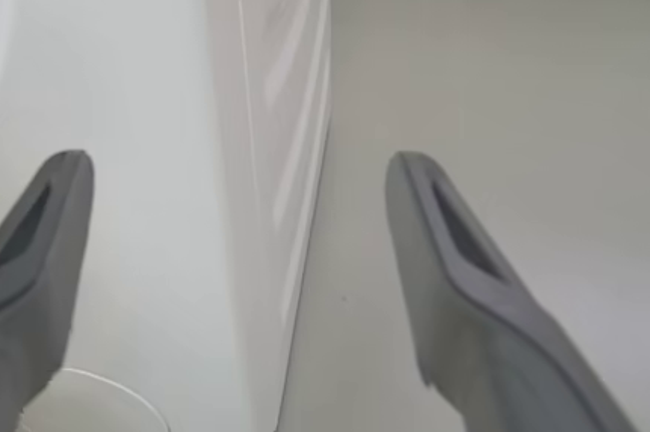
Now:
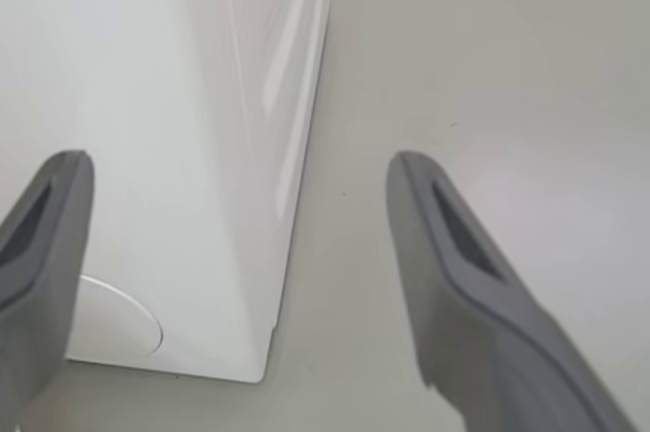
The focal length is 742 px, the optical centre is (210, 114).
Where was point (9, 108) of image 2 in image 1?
hidden
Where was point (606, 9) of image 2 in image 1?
[590, 129]
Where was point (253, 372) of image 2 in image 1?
out of view
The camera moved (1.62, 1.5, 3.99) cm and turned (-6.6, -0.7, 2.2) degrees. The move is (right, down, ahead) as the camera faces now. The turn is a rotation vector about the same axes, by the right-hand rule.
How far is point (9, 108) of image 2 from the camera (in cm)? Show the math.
In image 1: hidden, so can't triangulate
Depth by eye ≈ 32.5 cm
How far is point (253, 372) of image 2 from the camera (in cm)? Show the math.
In image 1: out of view, so can't triangulate
Depth by eye ≈ 45.5 cm
